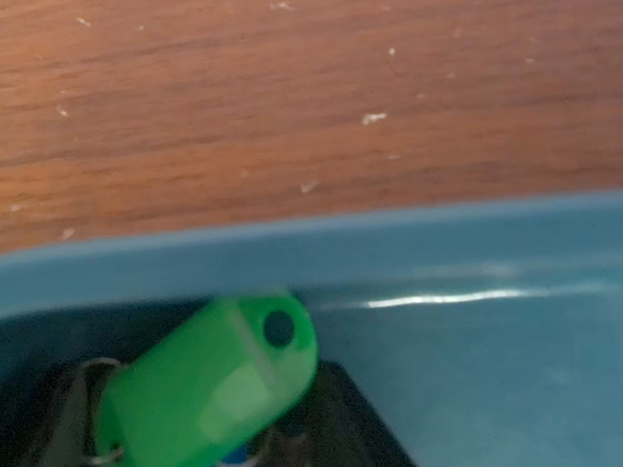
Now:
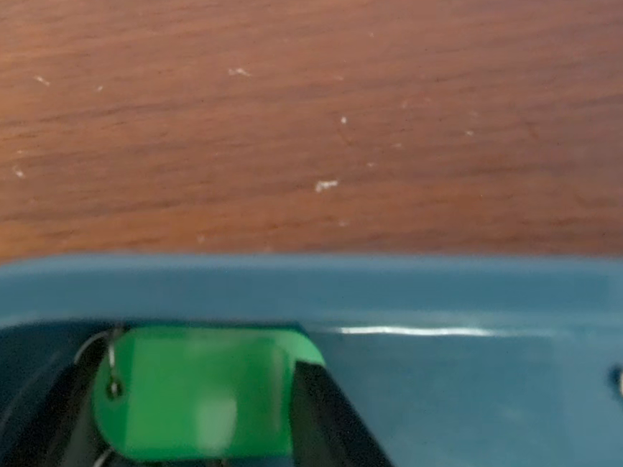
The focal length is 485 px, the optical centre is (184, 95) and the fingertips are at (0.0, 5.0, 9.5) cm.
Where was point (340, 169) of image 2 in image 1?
[389, 101]
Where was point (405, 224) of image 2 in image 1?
[459, 156]
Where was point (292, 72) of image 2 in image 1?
[336, 4]
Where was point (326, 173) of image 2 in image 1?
[374, 106]
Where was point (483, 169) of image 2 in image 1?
[546, 98]
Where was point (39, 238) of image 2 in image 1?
[83, 174]
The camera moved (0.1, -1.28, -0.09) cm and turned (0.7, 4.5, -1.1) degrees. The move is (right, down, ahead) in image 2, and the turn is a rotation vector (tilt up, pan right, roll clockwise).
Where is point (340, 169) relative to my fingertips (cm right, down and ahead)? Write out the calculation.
In image 1: (389, 101)
Lens distortion: small, but non-square pixels can throw off triangulation
Depth ≈ 11.3 cm
Right of the camera = (x − centre x) × depth / focal length = (340 − 184) × 11.3 / 485 = 3.6 cm
Down from the camera = (y − centre y) × depth / focal length = (169 − 95) × 11.3 / 485 = 1.7 cm
Offset = (right, down, depth) − fingertips = (3.6, 1.7, 11.3) − (0.0, 5.0, 9.5) = (3.6, -3.3, 1.8) cm
If I closed now, would that point be between the fingertips? no
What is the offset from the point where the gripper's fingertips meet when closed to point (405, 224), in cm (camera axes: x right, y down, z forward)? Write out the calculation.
In image 1: (459, 156)
Lens distortion: small, but non-square pixels can throw off triangulation
Depth ≈ 11.0 cm
Right of the camera ≈ 5.0 cm
Down from the camera ≈ 2.7 cm
Offset = (right, down, depth) − fingertips = (5.0, 2.7, 11.0) − (0.0, 5.0, 9.5) = (5.0, -2.3, 1.5) cm
If I closed now, would that point be between the fingertips? no
